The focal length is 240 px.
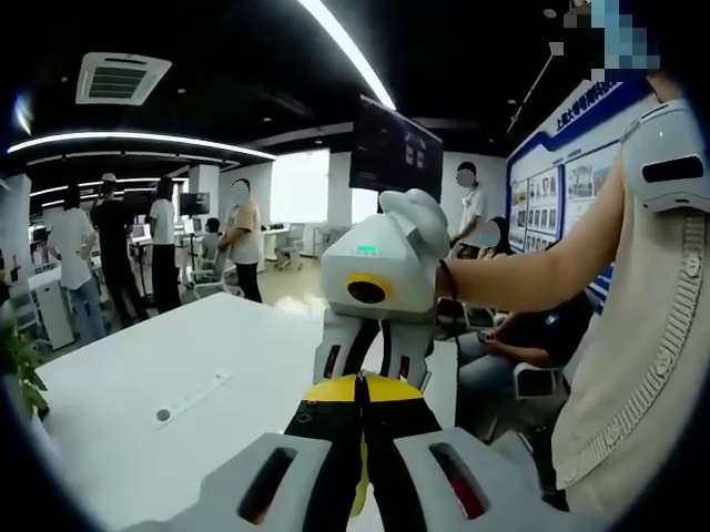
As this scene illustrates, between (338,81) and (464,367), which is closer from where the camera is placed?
(464,367)

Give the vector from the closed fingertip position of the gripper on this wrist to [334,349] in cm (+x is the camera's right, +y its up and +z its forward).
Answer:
(-1.7, -1.4, 4.7)

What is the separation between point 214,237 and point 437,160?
2.90 meters

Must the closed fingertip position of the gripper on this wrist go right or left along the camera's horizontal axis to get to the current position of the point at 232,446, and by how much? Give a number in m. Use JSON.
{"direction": "left", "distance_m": 0.253}

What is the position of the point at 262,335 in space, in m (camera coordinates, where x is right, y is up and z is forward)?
(-0.353, -0.251, 0.777)

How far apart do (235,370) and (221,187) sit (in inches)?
286.60

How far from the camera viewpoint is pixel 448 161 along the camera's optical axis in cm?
419.3

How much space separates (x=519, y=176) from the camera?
9.953 ft

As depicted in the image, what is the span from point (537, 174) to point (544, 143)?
0.47 m

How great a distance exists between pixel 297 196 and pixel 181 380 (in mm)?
5503

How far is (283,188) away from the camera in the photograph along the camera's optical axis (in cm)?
553.3

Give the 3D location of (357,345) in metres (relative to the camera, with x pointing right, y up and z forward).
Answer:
(-0.001, -0.062, 0.176)

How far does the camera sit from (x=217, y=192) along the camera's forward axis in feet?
19.16

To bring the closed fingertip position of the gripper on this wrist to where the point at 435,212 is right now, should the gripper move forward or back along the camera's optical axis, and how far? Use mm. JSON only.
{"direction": "forward", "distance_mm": 26}

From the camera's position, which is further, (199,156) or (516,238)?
(199,156)

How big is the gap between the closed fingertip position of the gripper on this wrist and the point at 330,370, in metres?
0.05

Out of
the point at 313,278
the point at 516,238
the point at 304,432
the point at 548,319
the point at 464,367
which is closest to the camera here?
the point at 304,432

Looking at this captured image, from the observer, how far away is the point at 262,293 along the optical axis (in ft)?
11.04

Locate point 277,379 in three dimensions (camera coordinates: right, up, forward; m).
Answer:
(-0.221, -0.308, 0.557)

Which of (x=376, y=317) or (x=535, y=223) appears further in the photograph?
(x=535, y=223)

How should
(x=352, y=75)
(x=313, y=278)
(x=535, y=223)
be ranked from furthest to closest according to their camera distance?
(x=313, y=278) → (x=535, y=223) → (x=352, y=75)

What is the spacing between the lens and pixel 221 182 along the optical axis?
6048mm

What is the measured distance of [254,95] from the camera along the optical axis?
243.1cm

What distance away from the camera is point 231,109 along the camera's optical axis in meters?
2.69

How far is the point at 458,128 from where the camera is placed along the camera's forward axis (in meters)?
3.08

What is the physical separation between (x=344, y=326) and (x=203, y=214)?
3948 mm

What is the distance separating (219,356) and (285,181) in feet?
18.52
